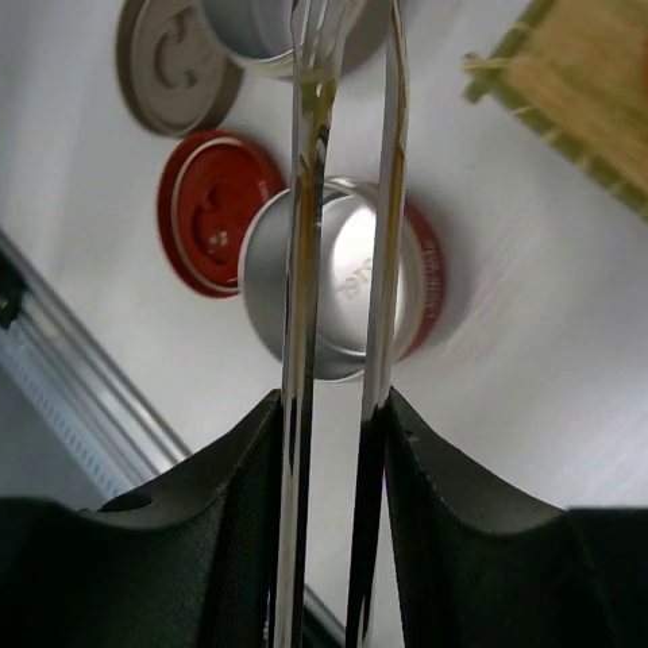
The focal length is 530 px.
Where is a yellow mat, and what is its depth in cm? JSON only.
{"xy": [616, 122], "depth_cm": 24.0}
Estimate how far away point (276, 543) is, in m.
0.115
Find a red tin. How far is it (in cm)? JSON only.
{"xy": [339, 277], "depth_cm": 33.3}
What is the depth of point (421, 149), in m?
0.300
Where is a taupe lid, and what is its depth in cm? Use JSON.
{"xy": [172, 61], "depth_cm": 38.4}
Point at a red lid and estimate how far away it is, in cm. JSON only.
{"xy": [204, 208], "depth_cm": 39.1}
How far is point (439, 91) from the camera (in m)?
0.289
